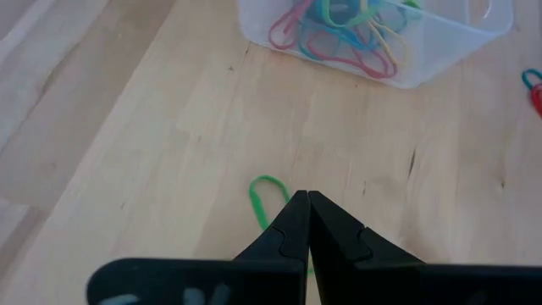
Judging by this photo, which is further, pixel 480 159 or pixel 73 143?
pixel 480 159

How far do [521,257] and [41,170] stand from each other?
1.185ft

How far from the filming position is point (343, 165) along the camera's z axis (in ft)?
0.712

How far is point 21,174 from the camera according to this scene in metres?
0.174

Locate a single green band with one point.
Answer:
[264, 196]

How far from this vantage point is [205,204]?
0.620ft

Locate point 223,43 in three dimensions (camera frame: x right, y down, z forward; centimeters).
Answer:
(-4.3, -9.5, 23.3)

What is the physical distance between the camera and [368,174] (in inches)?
8.61

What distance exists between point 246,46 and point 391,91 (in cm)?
13.7

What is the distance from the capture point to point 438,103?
0.255 metres

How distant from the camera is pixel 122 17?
22.3 centimetres

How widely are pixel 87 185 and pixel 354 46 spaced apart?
0.220m

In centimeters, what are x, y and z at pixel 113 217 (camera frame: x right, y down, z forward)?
(-10.3, 4.0, 17.6)

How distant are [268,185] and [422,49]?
15.3cm

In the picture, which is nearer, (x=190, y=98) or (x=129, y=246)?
(x=129, y=246)

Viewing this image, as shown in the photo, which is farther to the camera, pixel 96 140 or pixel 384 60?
pixel 384 60

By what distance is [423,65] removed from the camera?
0.721 ft

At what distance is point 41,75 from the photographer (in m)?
0.196
